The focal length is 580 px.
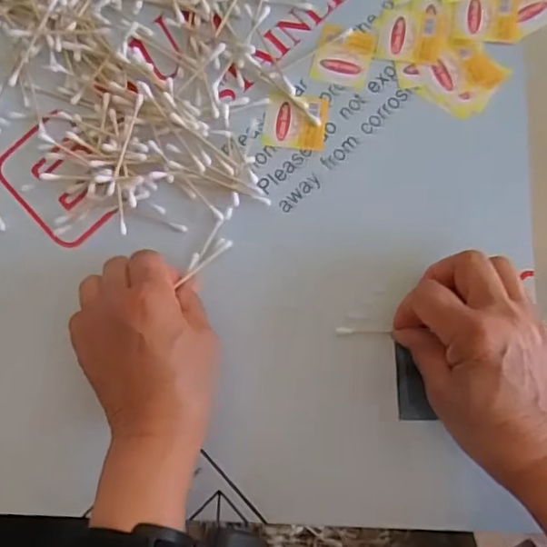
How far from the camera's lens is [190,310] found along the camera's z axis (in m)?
0.37

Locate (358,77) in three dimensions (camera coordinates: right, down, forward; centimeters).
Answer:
(6.0, -13.9, 41.4)

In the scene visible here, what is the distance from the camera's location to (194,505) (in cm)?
36.5

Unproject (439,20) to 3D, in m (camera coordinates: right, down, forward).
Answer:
(0.118, -0.180, 0.416)

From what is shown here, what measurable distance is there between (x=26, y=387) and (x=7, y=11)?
10.89 inches

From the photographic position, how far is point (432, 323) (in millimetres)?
331

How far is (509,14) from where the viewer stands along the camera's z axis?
411 millimetres

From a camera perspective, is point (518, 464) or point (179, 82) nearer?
point (518, 464)

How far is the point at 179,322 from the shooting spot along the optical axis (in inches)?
12.87

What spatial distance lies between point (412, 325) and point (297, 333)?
7.7 cm

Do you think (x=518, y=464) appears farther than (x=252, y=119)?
No

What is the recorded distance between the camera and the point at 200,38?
42.3 cm

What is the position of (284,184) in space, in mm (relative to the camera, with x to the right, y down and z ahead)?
(8, -61, 404)

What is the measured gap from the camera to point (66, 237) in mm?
407

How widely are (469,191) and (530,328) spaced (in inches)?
4.51

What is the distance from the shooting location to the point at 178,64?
0.42 m

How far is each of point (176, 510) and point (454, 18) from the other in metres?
0.37

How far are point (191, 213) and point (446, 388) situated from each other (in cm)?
20.1

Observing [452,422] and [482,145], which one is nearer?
[452,422]

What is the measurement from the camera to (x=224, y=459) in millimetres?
370

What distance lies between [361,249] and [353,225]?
0.67 inches
